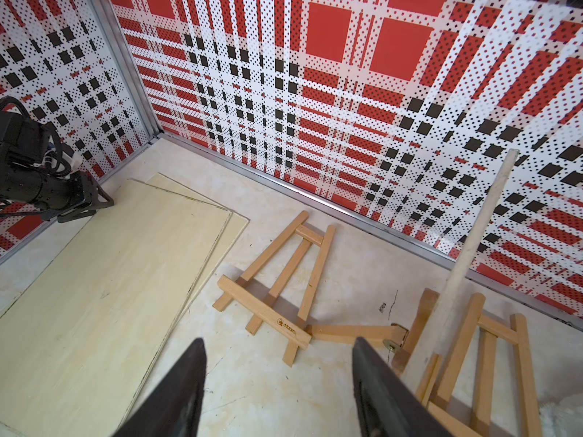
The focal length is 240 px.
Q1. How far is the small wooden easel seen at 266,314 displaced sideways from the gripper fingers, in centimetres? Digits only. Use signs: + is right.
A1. -1.7

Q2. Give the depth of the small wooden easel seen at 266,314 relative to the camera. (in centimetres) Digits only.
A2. 42.6

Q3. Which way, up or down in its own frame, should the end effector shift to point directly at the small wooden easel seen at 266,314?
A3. down

